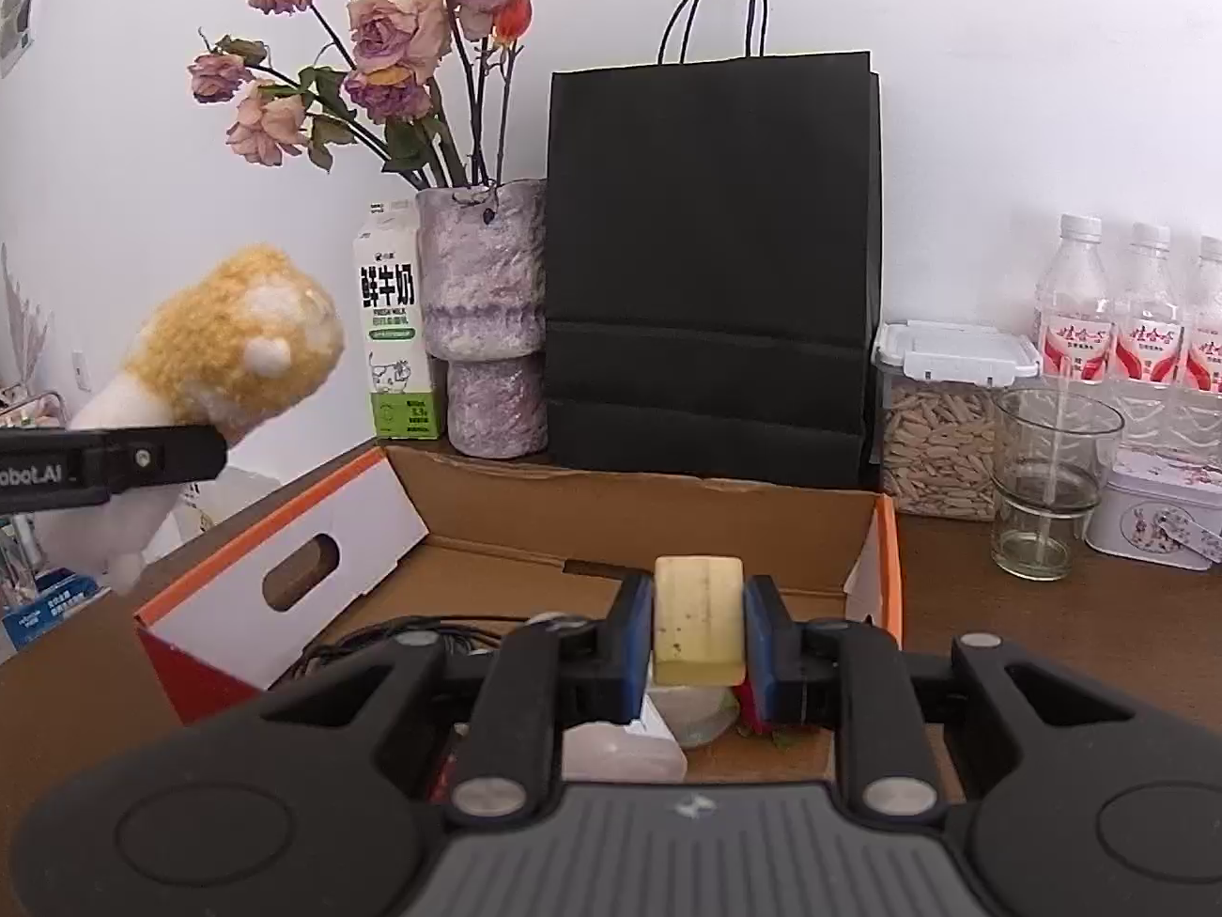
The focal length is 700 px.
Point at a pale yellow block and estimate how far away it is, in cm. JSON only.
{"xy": [698, 590], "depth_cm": 12.4}
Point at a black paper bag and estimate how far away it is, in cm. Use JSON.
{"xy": [714, 195], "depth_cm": 46.7}
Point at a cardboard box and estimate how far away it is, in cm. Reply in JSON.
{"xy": [401, 530], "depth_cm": 42.8}
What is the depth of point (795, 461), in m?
0.50
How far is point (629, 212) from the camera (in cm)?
49.2
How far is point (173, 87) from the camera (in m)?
0.74
